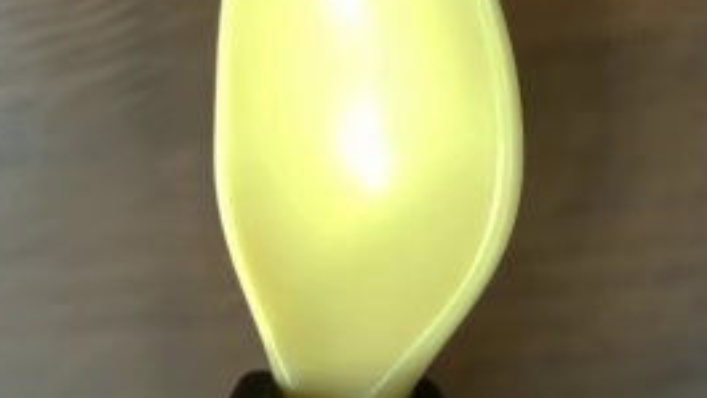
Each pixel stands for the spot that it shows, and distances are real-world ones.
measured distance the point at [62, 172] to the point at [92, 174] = 0.4 cm
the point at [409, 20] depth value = 8.6 cm
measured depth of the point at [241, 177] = 9.2 cm
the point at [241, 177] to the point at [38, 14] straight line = 3.1 cm
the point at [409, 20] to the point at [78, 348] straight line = 5.7 cm
